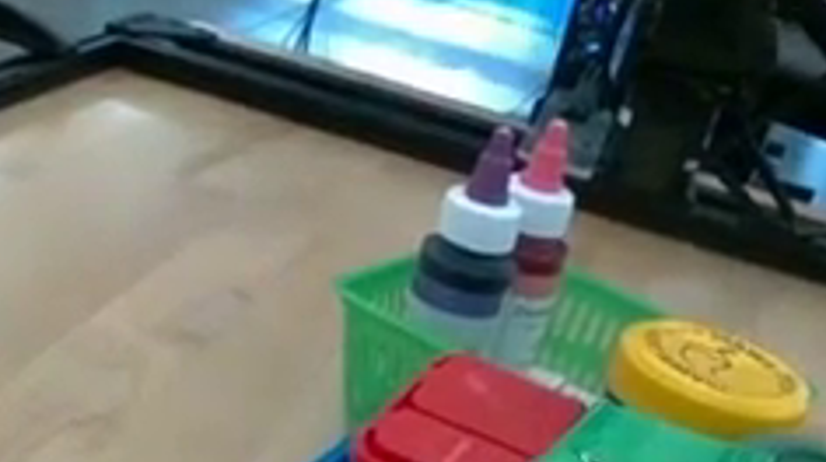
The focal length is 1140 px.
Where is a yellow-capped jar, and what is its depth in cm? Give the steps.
Position in the image: (694, 376)
Edge pixels: (616, 346), (802, 416)
Size in pixels = sqrt((802 - 616)^2 + (416 - 346)^2) = 199 px
Real size ≈ 4.6 cm
Distance = focal length * real size / size in pixels = 1140 * 4.6 / 199 = 26.4 cm
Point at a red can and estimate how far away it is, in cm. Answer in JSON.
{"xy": [477, 421], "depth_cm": 27.9}
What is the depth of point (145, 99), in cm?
71.6
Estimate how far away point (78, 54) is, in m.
0.717
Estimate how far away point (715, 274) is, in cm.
66.7
